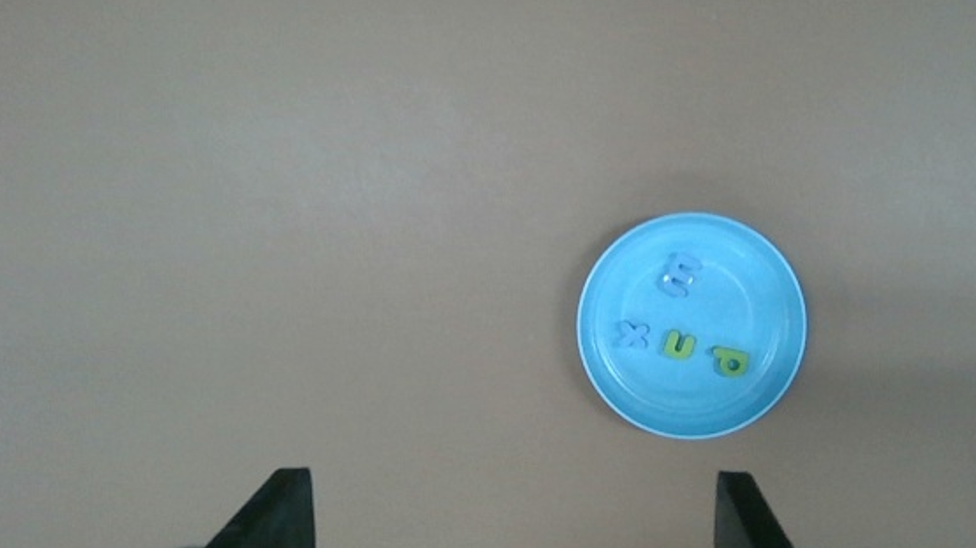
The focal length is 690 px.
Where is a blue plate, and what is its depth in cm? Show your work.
Location: (689, 307)
Edge pixels: (578, 325), (805, 325)
Apparent span = 805 - 578 = 227 px
Actual span ≈ 19.9 cm
Distance from the camera = focal length × actual span / apparent span = 690 × 19.9 / 227 = 60.5 cm
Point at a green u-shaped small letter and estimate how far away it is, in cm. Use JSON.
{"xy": [679, 346], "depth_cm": 61.6}
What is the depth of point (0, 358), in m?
0.65
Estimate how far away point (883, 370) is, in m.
0.62
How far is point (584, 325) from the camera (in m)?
0.61
